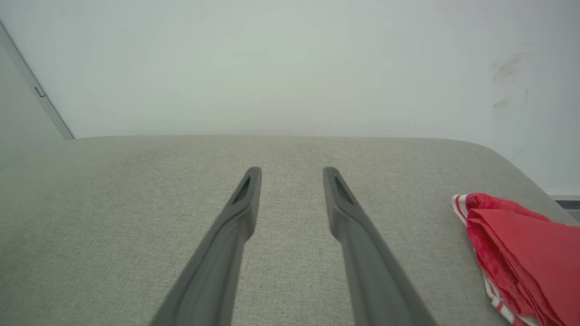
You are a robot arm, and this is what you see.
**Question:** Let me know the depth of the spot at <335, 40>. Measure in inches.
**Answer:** 20.8in or so.

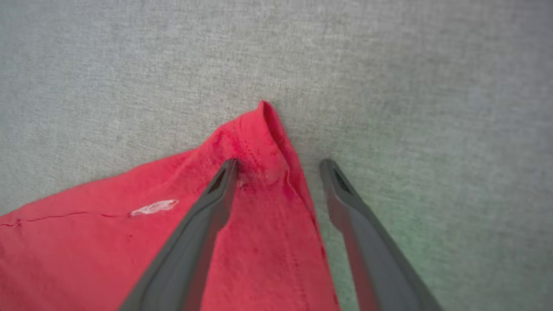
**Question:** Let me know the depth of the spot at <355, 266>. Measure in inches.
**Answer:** 2.7in or so.

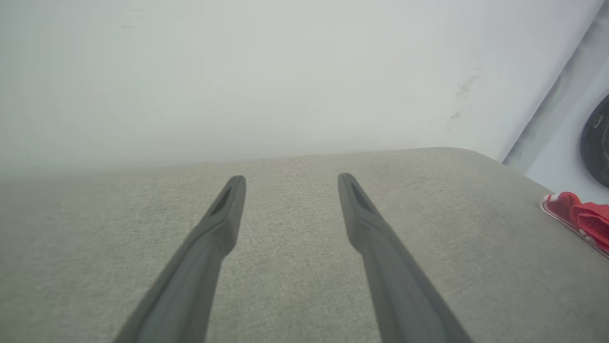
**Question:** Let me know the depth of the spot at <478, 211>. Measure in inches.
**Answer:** 12.4in or so.

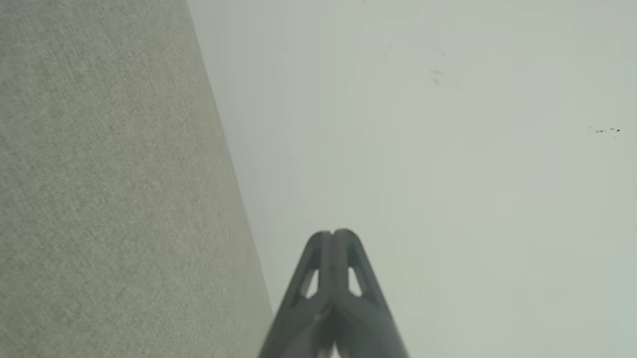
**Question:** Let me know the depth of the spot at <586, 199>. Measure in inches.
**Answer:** 25.7in or so.

